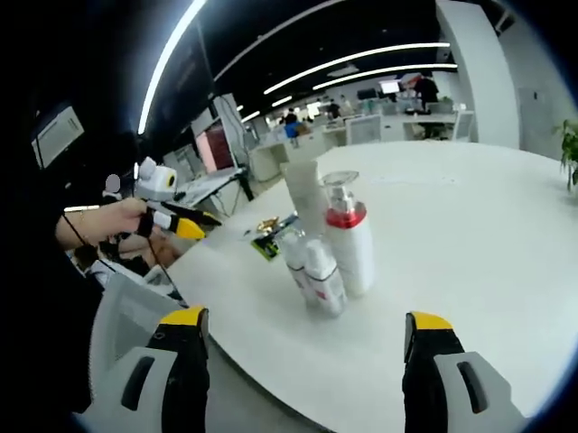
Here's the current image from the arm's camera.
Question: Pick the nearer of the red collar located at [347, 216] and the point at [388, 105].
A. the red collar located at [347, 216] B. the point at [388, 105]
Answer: A

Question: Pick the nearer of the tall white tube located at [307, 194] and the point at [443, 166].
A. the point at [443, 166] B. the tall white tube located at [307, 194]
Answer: B

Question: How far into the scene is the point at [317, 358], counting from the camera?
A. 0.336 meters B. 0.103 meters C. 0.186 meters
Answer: C

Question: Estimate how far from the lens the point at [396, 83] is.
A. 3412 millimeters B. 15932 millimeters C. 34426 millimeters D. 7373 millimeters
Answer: A

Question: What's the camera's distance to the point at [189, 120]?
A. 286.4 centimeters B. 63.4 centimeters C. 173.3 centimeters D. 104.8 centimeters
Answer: B

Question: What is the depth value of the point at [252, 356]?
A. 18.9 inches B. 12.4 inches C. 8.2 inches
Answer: C

